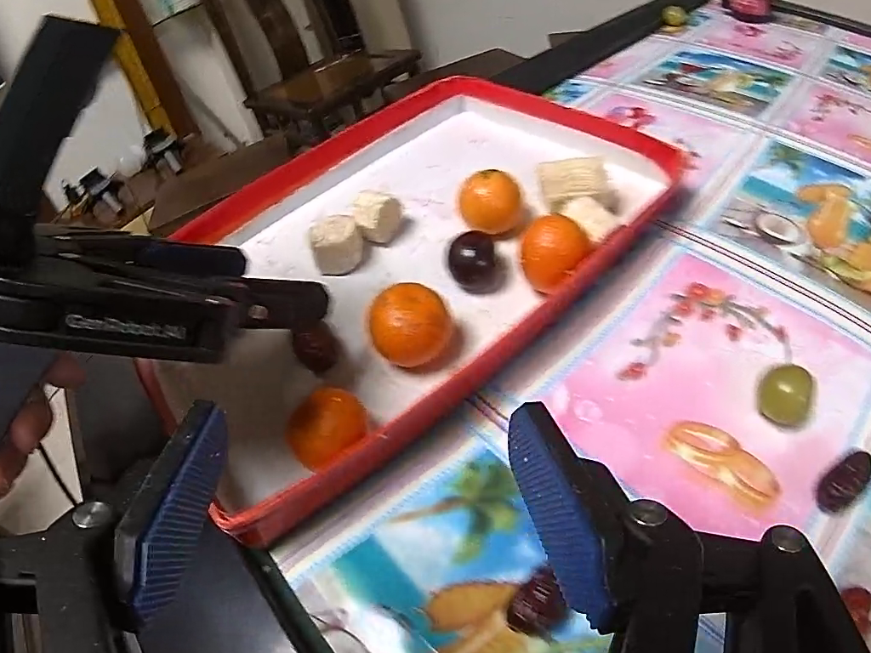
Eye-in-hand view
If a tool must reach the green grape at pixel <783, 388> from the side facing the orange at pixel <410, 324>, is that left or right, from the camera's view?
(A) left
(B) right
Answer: (A) left
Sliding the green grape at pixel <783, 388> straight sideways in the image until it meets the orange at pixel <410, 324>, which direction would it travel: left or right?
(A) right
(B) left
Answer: (B) left
